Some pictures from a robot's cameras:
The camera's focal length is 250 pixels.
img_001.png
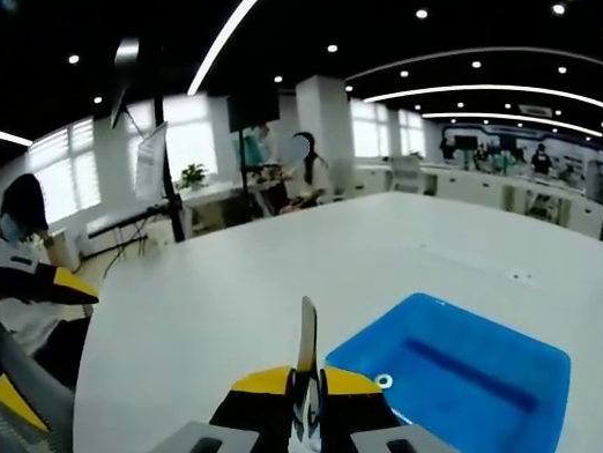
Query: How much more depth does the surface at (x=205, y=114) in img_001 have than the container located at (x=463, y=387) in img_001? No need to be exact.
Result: 3.95 m
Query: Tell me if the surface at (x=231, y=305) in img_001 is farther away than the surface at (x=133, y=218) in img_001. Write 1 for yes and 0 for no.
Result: 0
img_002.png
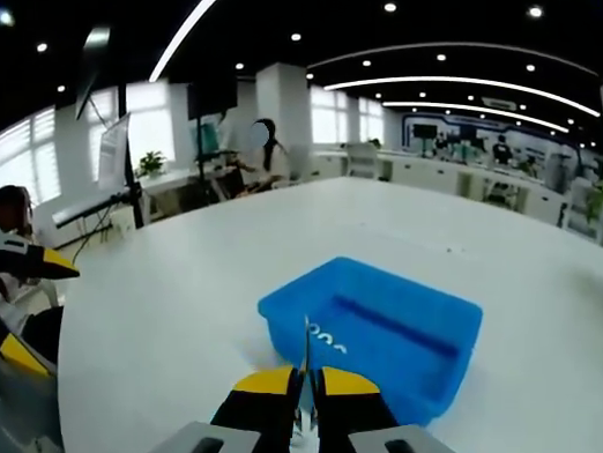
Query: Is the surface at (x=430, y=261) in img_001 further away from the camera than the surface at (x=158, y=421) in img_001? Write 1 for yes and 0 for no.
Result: 1
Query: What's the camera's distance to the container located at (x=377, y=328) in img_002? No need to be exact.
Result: 0.23 m
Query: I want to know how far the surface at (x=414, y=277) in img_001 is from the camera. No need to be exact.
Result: 0.33 m
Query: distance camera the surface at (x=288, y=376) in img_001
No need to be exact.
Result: 0.08 m
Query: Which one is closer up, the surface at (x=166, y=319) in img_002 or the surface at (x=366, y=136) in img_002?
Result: the surface at (x=166, y=319) in img_002
